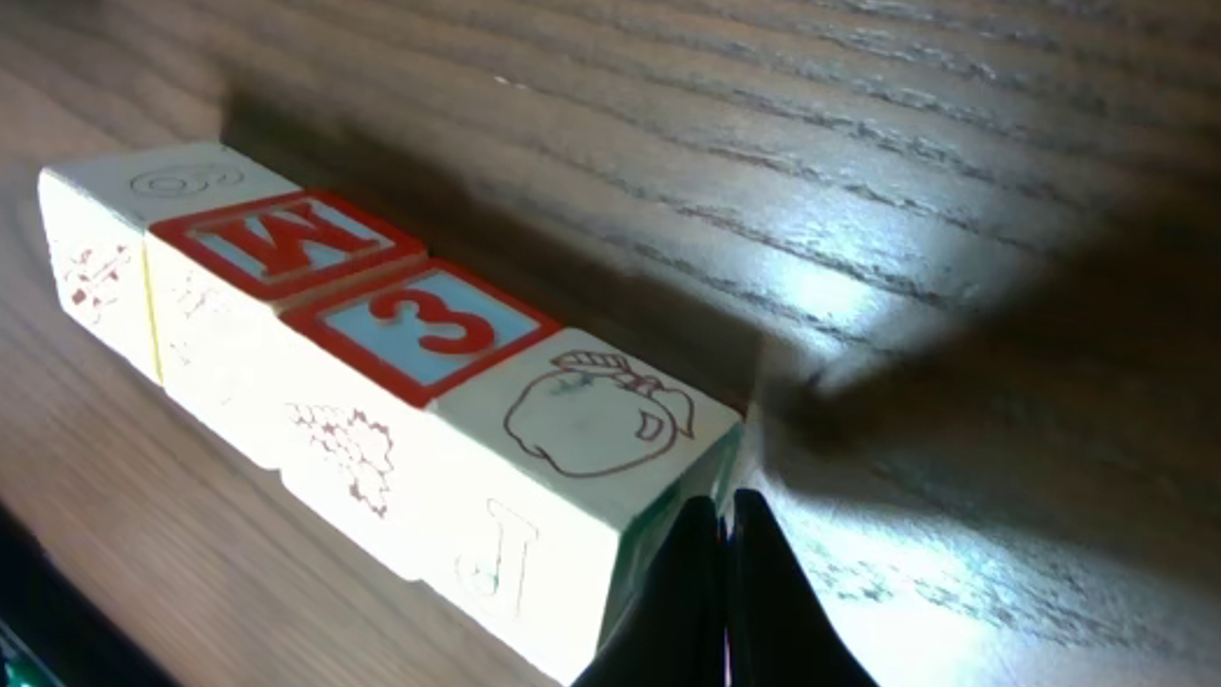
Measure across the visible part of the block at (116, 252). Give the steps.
Physical size ≈ 3.7 cm
Edges: (71, 316), (196, 142)
Apparent size = √((196 − 71)² + (316 − 142)²) = 214 px
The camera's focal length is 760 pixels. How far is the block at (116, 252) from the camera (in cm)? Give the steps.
Distance from the camera = focal length × physical size ÷ apparent size = 760 × 3.7 ÷ 214 = 13.1 cm
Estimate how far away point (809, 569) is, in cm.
10.6
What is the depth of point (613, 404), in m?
0.101
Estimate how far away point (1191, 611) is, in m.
0.081
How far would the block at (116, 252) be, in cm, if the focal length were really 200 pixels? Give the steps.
Distance from the camera = focal length × physical size ÷ apparent size = 200 × 3.7 ÷ 214 = 3.5 cm
